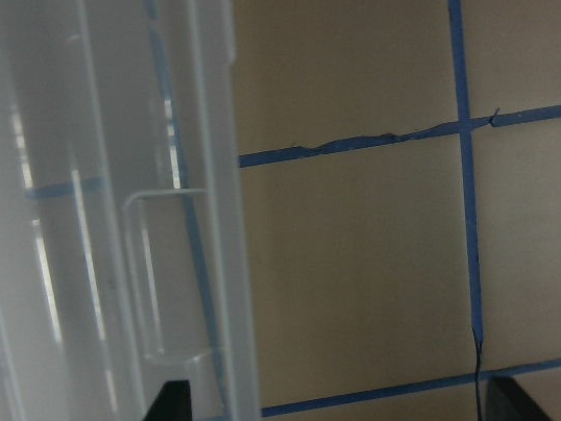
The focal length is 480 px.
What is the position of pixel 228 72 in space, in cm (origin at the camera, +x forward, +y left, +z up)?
(38.7, 4.1, 11.0)

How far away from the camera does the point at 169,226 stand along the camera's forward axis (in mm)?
416

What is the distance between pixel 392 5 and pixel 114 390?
1.357ft

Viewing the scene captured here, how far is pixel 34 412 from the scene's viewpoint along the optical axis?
456mm

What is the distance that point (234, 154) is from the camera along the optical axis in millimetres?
402

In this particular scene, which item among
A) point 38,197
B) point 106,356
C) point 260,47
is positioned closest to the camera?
point 260,47

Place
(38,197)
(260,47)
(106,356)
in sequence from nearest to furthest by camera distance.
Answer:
(260,47)
(38,197)
(106,356)

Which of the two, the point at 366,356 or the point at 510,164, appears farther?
the point at 366,356

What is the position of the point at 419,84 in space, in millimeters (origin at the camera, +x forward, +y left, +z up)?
(389, -114, 103)

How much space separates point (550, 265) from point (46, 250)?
0.444m

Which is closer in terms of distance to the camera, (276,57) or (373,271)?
(276,57)

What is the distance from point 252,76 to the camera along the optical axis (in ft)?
1.272

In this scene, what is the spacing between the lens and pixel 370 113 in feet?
1.293

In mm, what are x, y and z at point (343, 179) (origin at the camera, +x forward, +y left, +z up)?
(407, -54, 26)

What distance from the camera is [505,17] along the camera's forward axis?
0.377 meters

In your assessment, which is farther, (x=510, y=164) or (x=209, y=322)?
(x=209, y=322)

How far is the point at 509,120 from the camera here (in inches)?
15.58

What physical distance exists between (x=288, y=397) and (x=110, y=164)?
26.5 cm

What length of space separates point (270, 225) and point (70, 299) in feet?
0.616

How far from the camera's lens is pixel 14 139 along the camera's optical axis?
1.311ft

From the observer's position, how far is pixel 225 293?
431 mm

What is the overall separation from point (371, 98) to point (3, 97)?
0.963 ft

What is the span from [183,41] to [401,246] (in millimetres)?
249
